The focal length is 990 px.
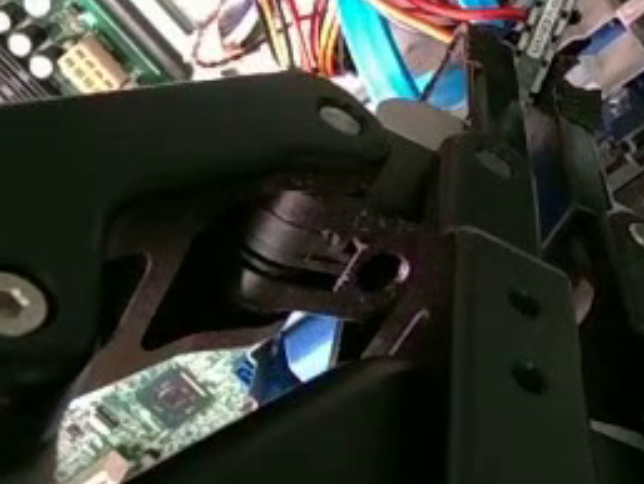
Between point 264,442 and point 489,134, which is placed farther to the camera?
point 489,134

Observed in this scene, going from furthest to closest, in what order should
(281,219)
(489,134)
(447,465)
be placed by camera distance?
(489,134) → (281,219) → (447,465)

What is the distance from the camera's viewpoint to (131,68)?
0.341m

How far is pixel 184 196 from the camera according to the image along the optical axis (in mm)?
95

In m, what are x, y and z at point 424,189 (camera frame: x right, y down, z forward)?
(0.013, -0.006, 0.119)

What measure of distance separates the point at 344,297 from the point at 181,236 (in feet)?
0.072

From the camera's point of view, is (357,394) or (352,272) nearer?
(357,394)

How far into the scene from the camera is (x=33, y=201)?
0.083 m

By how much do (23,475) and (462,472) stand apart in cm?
3.1

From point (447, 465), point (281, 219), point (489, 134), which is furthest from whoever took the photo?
point (489, 134)

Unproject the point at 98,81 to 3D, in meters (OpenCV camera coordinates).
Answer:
(-0.072, -0.053, 0.335)

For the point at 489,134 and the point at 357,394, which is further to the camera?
the point at 489,134

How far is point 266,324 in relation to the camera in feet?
0.368

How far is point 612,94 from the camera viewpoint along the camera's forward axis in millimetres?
197

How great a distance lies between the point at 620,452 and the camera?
0.294ft

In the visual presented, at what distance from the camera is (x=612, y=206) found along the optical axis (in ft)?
0.439

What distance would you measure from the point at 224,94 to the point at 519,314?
0.134ft

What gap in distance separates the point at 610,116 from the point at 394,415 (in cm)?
13.1

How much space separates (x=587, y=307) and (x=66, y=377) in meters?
0.069

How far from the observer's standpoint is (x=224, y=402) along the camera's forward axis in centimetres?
40.0

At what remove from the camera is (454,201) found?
0.107 meters

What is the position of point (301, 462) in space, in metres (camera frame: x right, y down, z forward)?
(-0.001, 0.016, 0.076)
